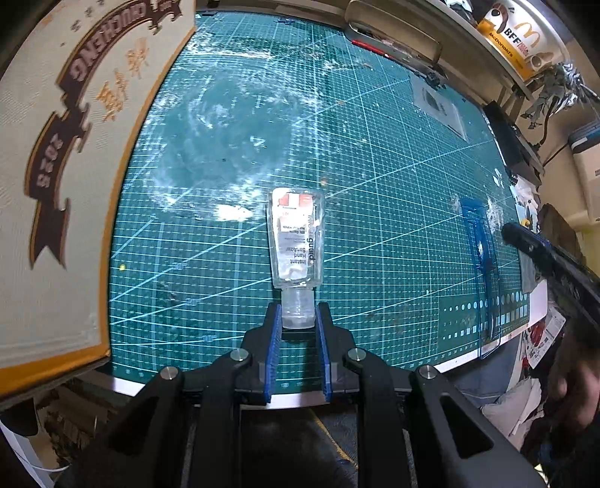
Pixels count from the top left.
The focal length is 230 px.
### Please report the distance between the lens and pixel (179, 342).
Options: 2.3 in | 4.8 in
4.8 in

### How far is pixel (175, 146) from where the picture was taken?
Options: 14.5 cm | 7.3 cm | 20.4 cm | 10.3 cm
14.5 cm

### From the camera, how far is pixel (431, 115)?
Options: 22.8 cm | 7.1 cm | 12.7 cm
22.8 cm

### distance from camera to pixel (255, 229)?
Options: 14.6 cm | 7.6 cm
14.6 cm

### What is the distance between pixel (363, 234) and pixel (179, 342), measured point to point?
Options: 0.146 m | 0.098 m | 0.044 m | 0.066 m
0.146 m

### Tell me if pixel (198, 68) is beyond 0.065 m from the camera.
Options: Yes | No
Yes

